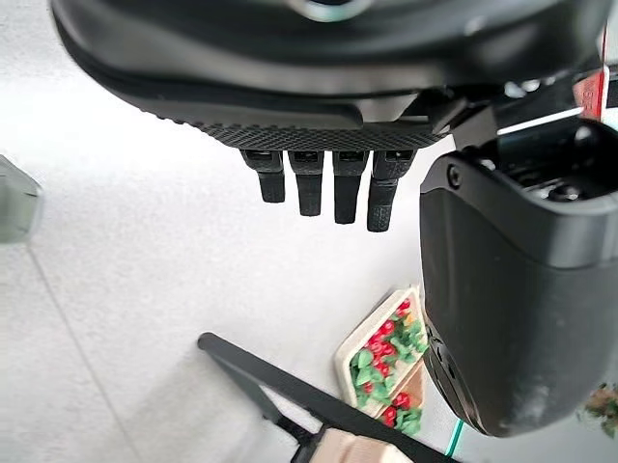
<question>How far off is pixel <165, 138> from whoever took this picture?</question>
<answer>455mm</answer>
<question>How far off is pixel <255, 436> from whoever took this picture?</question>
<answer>650mm</answer>
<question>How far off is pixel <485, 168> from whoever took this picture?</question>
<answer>67mm</answer>
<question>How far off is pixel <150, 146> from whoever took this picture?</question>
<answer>439mm</answer>
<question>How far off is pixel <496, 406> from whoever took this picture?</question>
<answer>83mm</answer>
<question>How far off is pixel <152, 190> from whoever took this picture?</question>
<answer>448mm</answer>
